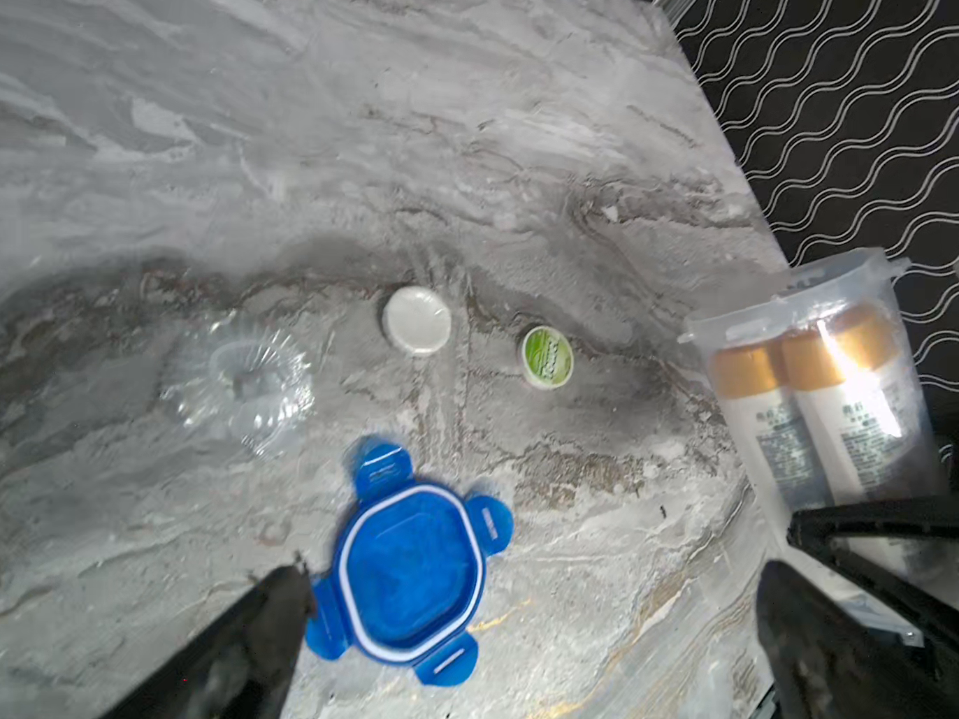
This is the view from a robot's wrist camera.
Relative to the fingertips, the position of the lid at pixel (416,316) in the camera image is higher.
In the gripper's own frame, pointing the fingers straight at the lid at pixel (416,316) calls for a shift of 3.0 inches left and 1.7 inches down.
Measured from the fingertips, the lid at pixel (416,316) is 9.1 inches away.
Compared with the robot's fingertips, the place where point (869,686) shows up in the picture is lower.
